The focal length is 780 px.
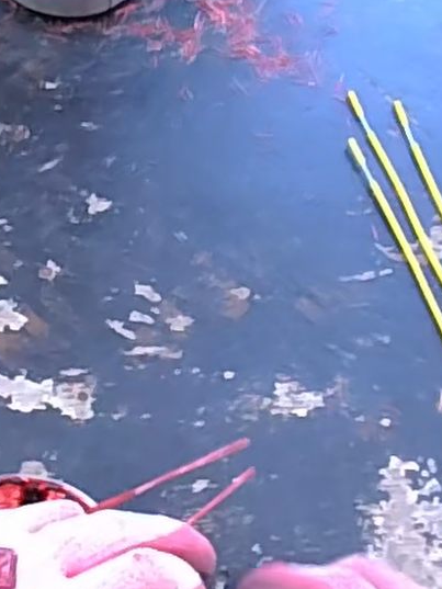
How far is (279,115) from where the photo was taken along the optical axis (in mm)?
402

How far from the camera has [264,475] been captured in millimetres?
336

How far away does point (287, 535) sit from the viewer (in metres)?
0.328

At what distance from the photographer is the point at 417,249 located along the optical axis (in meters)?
0.386

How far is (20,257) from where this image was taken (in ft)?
1.160

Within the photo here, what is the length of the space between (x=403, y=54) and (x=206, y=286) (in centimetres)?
17.2

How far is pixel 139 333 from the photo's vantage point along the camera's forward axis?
35.0 cm

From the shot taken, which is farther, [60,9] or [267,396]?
[60,9]

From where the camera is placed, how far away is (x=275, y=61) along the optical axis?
41.3cm

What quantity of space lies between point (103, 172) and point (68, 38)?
83 millimetres

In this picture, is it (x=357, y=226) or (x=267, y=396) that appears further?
(x=357, y=226)

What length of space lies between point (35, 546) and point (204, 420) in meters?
0.114

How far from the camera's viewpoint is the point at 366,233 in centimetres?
38.6

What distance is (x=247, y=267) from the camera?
371 mm

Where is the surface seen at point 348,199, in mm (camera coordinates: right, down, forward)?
(62, -48, 391)

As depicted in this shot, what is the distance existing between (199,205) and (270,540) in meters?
0.156

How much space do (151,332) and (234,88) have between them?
0.141 meters

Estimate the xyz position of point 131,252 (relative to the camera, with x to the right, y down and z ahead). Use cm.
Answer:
(-4.3, -2.0, 36.4)

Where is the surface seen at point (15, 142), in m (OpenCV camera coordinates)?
(-0.102, -0.076, 0.374)

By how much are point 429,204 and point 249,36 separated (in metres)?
0.130
